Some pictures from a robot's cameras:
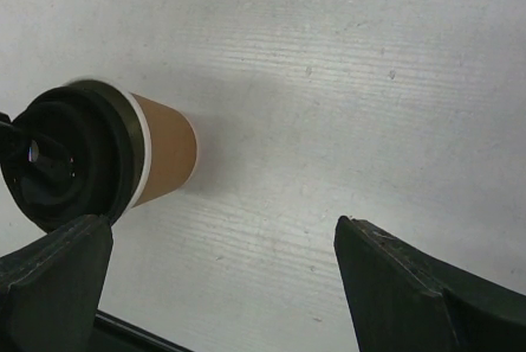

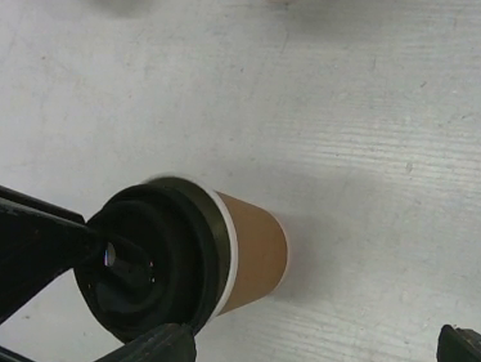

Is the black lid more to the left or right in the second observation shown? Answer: left
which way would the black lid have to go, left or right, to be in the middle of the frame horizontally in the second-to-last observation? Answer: right
